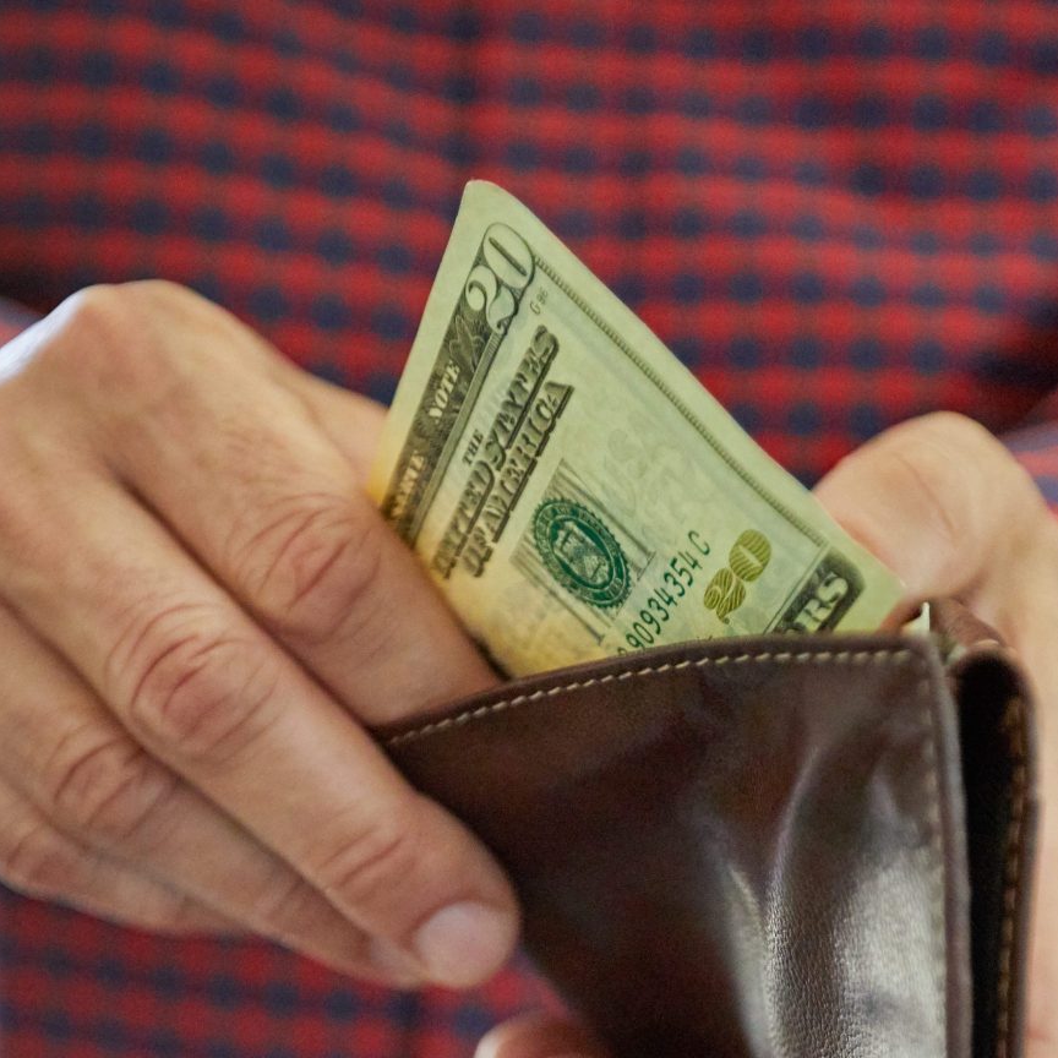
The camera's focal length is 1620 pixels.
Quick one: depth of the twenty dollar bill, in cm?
24.5 cm
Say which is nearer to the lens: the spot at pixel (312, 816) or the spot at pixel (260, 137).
the spot at pixel (312, 816)
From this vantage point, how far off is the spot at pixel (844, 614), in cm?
23.7 cm
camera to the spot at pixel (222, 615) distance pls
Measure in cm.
24.7 cm
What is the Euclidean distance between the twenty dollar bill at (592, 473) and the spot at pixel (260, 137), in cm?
14.5 cm
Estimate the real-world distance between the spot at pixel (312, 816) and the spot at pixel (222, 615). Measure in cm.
3.4 cm
